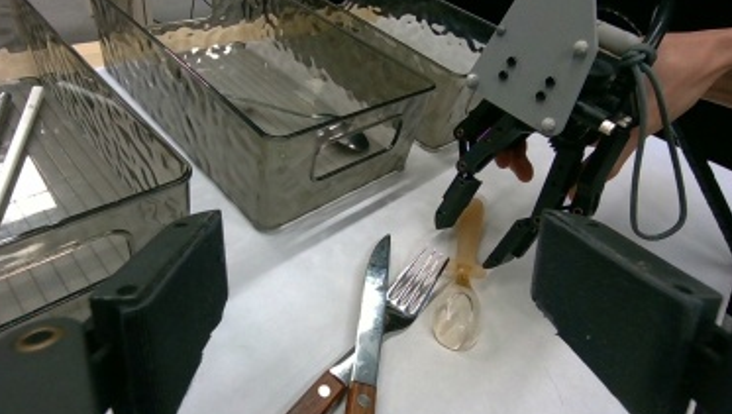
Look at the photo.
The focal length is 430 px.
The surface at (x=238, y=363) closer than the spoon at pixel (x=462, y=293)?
yep
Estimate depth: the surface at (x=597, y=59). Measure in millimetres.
It's about 204 mm away.
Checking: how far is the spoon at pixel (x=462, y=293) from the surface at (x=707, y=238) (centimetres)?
~26.5 cm
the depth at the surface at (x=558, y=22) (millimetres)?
Close to 197 mm.
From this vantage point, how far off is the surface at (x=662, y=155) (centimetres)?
Estimated at 49.0 cm.
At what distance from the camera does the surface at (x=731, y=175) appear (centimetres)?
The depth is 49.0 cm.
